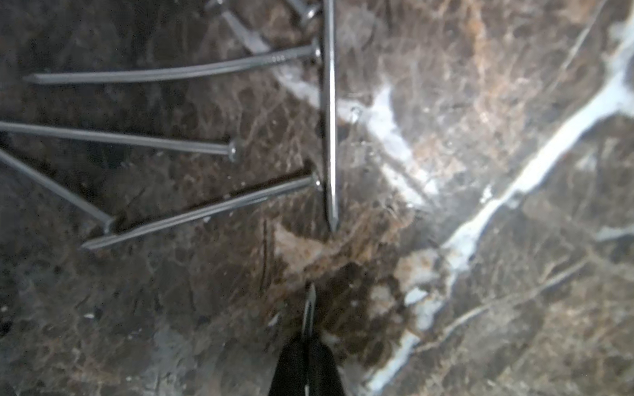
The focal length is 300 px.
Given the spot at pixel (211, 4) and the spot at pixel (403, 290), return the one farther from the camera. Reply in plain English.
The spot at pixel (403, 290) is more distant.
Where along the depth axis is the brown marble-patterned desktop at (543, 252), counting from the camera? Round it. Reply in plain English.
Maybe 3 inches.
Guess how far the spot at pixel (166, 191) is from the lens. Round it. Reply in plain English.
The camera is 3 inches from the spot at pixel (166, 191).
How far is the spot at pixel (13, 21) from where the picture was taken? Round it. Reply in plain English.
About 3 inches from the camera.
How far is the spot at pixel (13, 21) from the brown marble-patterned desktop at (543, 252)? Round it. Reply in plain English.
It's about 6 inches.
